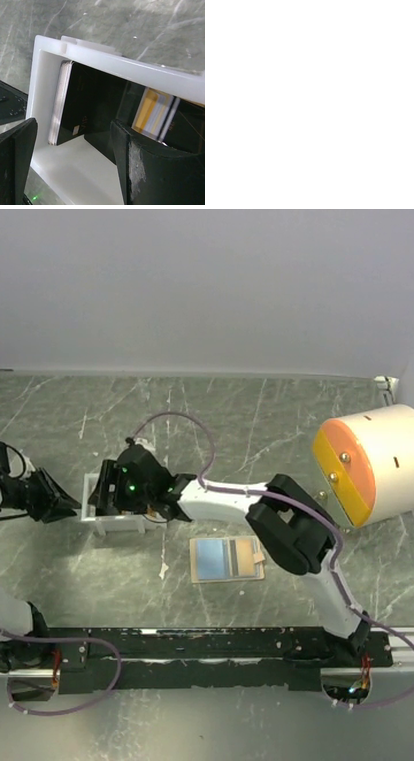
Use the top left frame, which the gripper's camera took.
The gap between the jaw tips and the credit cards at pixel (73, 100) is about 0.02 m.
